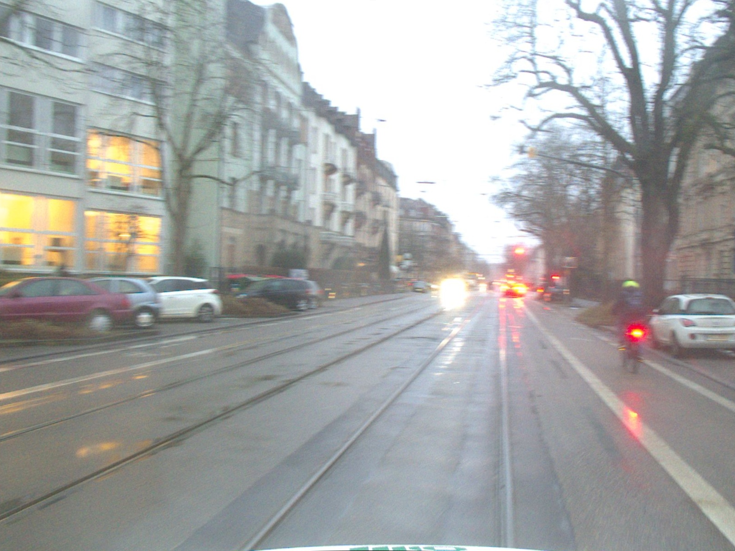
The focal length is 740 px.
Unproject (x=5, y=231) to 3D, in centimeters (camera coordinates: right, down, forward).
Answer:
(-1368, -159, 2807)

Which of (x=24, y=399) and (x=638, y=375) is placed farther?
(x=638, y=375)

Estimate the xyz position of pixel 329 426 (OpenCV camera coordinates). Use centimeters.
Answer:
(-40, 150, 771)

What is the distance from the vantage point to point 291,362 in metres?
13.0

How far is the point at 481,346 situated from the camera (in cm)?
1806

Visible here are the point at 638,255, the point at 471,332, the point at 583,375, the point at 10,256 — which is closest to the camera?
the point at 583,375

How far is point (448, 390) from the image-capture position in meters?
10.3

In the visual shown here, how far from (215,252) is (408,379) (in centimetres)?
3496

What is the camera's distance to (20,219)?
32.6m

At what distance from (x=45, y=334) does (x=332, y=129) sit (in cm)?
5883

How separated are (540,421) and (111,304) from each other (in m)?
13.2

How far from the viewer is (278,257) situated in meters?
45.9

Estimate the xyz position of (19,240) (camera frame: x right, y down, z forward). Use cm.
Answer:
(-1428, -138, 3048)

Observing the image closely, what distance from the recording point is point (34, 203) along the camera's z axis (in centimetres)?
2897

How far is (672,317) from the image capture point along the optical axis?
1871 centimetres

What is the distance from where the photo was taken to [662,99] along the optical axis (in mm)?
24591

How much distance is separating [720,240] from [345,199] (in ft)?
129

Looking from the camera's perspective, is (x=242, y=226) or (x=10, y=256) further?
(x=242, y=226)

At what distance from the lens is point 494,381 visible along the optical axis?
11.6m

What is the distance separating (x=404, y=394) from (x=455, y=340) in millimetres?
9288

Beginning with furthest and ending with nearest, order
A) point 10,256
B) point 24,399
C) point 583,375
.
point 10,256 → point 583,375 → point 24,399

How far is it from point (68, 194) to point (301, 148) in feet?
113

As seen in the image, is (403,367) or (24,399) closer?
(24,399)
